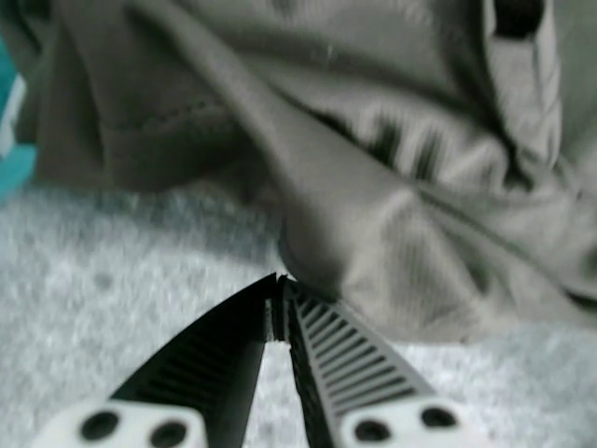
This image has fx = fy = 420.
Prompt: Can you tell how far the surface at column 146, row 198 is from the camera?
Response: About 0.127 m

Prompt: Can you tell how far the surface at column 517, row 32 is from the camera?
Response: About 0.106 m

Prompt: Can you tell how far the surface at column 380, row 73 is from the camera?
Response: About 0.113 m

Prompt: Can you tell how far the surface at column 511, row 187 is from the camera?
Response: About 0.122 m

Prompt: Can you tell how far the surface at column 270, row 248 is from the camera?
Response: About 0.131 m

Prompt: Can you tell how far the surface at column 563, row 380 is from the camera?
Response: About 0.142 m

